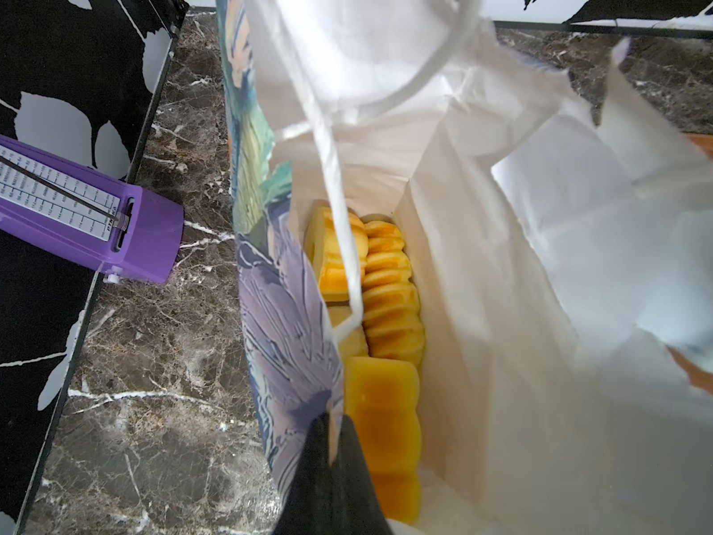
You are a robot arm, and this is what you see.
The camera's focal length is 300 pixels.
point (48, 133) z-depth (cm): 29.9
the purple metronome seen at (43, 199) depth (cm): 21.4
range to point (51, 339) (cm): 33.6
point (454, 91) distance from viewpoint (cm): 11.4
sensor-to-point (219, 172) distance (cm): 36.6
point (144, 24) depth (cm): 40.9
Distance (point (144, 24), the purple metronome seen at (43, 199)) (cm): 35.6
point (94, 381) distance to camera (cm): 31.1
